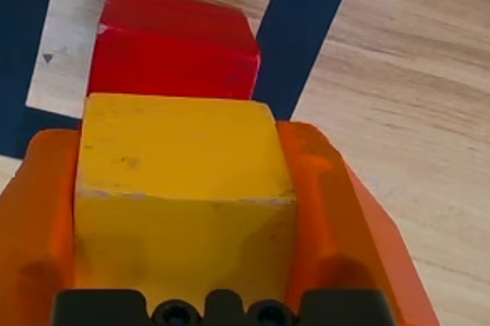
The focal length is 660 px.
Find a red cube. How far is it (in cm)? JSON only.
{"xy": [166, 45], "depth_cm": 15.7}
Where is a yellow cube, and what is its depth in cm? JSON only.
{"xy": [184, 189], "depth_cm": 11.9}
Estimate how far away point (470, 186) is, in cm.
21.6
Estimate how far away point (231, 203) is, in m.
0.118
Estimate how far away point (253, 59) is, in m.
0.158
